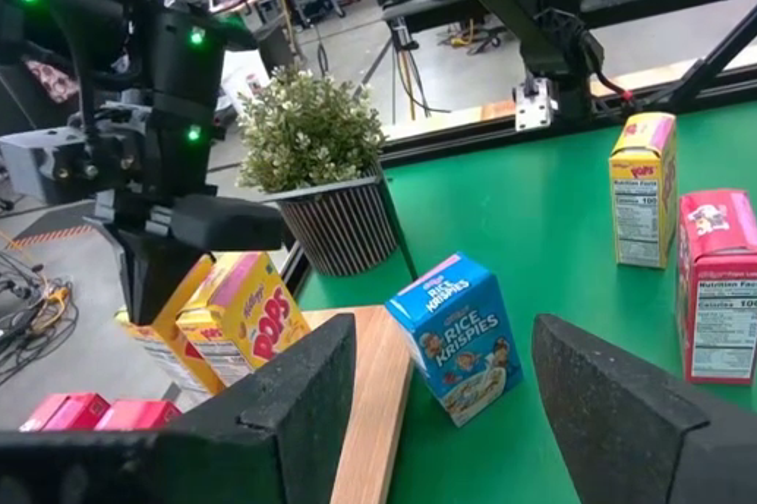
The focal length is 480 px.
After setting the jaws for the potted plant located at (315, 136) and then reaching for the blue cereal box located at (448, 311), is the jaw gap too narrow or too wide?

too wide

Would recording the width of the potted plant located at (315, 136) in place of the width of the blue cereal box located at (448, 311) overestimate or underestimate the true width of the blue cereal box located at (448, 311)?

overestimate

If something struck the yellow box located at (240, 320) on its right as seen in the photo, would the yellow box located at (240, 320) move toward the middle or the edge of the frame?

the edge

